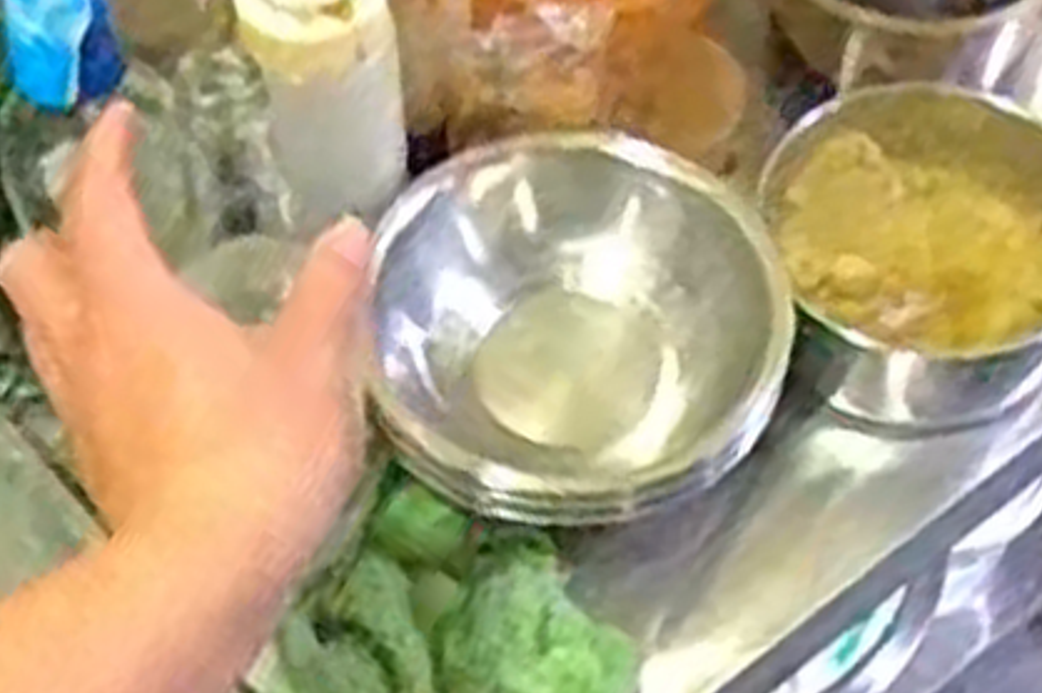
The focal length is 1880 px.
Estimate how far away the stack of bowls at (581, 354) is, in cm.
74.8
